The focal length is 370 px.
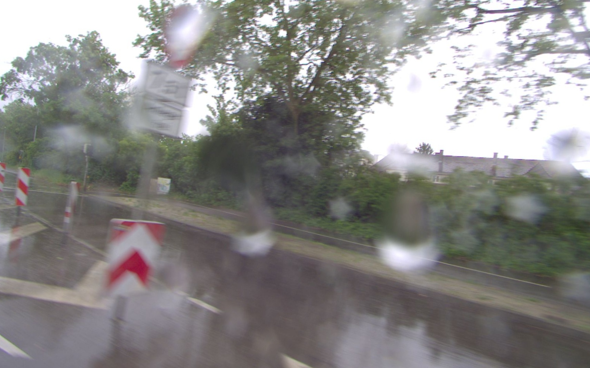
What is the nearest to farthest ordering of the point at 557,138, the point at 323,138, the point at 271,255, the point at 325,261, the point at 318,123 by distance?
the point at 325,261, the point at 271,255, the point at 557,138, the point at 318,123, the point at 323,138

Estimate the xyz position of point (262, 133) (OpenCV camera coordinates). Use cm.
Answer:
(-169, -258, 1945)

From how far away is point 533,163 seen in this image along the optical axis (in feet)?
163

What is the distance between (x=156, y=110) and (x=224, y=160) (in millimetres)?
23690

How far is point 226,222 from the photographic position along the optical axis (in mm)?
14936

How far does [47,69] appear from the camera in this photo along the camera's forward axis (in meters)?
30.7

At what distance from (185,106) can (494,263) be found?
417 inches

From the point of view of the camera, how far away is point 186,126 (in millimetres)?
3980

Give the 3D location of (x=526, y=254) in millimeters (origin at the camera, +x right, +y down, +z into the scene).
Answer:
(6803, 2015, 10701)

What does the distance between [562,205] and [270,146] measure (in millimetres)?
12365

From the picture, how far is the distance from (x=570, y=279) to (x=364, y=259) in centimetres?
553

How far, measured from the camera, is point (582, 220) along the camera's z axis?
1040cm

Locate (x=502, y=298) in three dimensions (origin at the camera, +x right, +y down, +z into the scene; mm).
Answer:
(4064, 2156, 7083)

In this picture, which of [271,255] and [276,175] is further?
[276,175]

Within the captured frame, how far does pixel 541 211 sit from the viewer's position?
10.6m

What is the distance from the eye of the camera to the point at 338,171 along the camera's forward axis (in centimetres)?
1812

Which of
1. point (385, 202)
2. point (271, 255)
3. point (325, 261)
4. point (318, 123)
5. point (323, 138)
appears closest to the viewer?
point (325, 261)

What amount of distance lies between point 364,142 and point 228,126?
11979 millimetres

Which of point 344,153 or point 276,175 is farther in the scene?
point 276,175

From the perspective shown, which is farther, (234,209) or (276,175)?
(234,209)

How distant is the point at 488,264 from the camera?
36.3 ft

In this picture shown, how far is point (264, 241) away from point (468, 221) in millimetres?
6790

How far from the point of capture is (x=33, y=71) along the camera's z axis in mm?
32245
